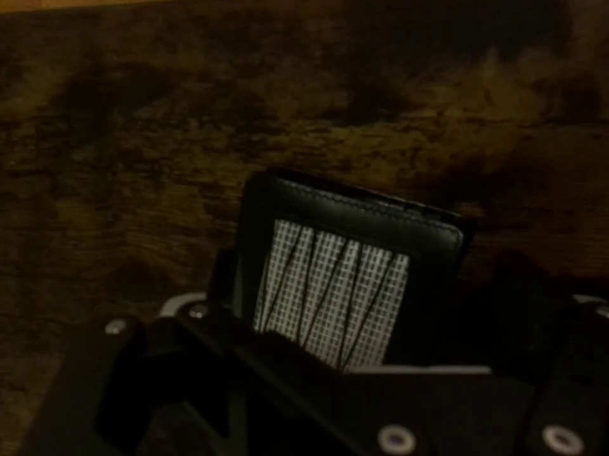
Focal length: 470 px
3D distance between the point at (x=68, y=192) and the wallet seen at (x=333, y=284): 0.14 m
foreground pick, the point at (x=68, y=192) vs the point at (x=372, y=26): the point at (x=372, y=26)
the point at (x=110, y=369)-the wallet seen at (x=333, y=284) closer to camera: the point at (x=110, y=369)
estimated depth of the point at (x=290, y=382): 0.08 m
